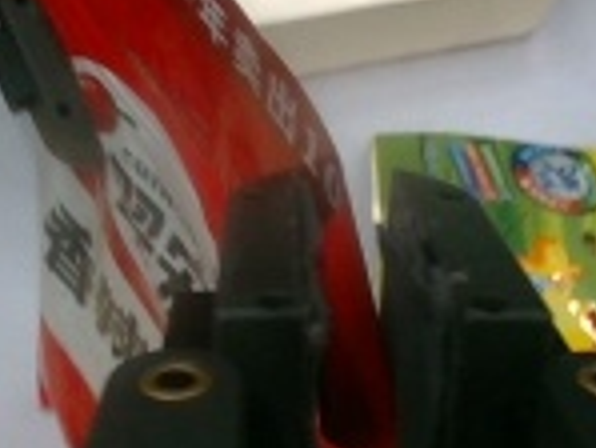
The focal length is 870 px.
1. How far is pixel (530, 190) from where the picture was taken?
about 366 millimetres
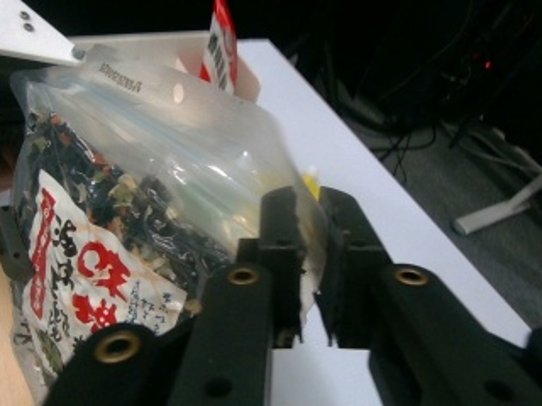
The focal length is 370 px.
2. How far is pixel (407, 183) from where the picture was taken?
about 1591 millimetres
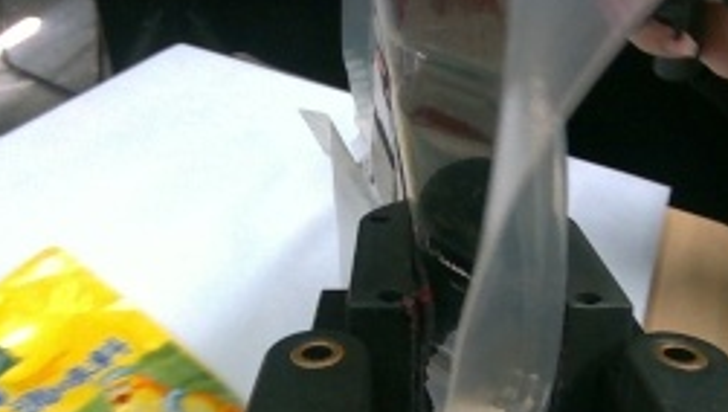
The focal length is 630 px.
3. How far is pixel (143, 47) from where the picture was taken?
about 1504 millimetres
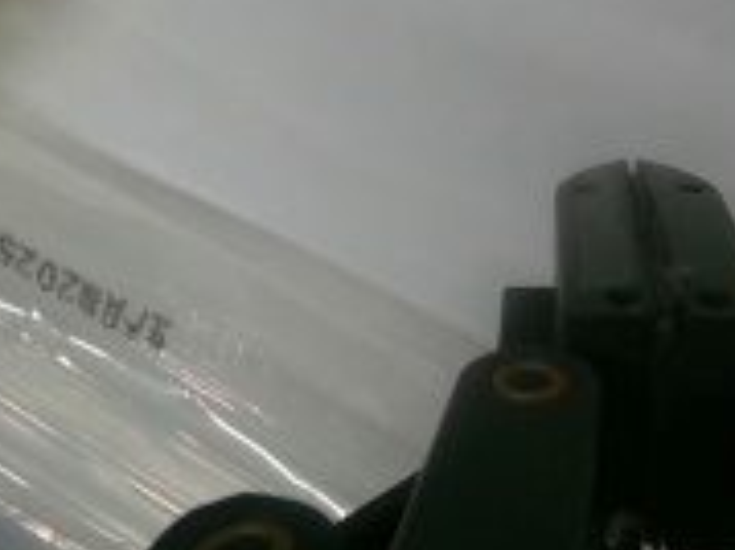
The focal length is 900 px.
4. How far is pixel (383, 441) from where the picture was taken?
about 126 millimetres
